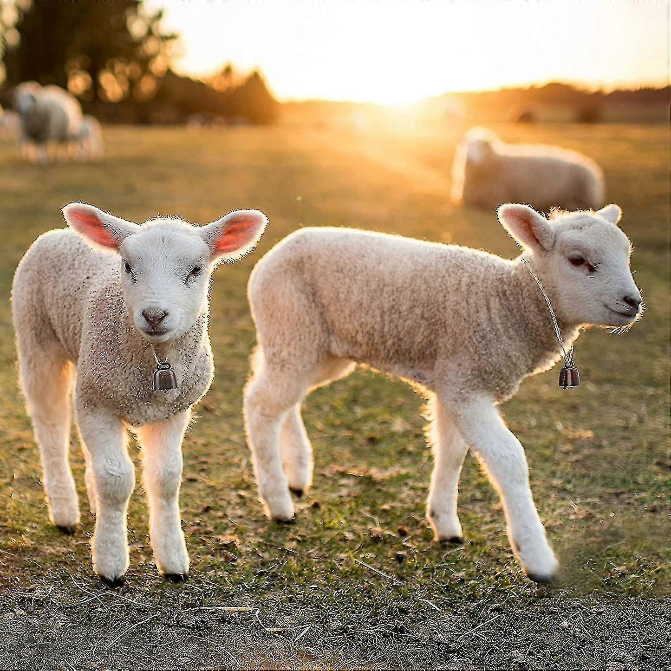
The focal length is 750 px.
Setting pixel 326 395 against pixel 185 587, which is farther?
pixel 326 395

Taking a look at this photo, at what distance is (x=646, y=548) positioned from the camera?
3914 millimetres

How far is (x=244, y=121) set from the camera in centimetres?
5309

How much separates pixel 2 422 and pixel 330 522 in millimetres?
2569

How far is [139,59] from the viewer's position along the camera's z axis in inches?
1981

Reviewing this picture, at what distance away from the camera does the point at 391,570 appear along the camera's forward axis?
369 centimetres

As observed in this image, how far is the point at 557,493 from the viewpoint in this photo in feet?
14.8

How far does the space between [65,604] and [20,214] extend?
1032 centimetres

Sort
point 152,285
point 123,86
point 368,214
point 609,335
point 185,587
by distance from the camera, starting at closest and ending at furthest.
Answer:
point 152,285 → point 185,587 → point 609,335 → point 368,214 → point 123,86

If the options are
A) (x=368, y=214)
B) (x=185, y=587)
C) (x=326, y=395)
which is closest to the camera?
(x=185, y=587)

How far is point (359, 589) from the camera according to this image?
3.51 m

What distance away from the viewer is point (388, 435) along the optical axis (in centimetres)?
532

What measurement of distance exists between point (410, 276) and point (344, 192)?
40.1 feet

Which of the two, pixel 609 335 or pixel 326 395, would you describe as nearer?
pixel 326 395

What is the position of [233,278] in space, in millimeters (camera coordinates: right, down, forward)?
(-1257, -706, 9234)

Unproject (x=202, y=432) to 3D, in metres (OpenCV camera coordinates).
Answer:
(-0.93, 0.68, 5.21)

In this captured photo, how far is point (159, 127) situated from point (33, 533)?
4278cm

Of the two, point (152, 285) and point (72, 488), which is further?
point (72, 488)

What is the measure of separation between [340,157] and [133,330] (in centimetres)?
2118

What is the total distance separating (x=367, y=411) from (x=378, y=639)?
264 cm

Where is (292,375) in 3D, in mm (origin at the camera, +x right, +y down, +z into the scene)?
(-221, 207, 3871)

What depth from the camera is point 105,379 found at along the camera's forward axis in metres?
3.19

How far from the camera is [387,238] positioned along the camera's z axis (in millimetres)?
3902
